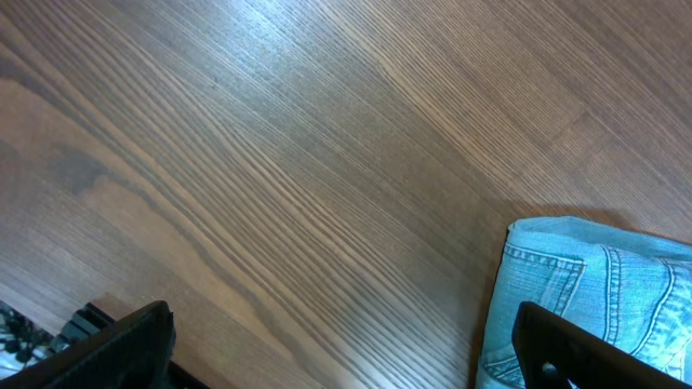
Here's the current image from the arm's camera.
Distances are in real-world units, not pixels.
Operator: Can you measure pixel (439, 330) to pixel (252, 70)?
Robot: I'd say 0.308 m.
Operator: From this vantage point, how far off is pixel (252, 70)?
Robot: Its depth is about 0.306 m.
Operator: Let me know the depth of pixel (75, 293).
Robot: Roughly 0.351 m from the viewpoint.
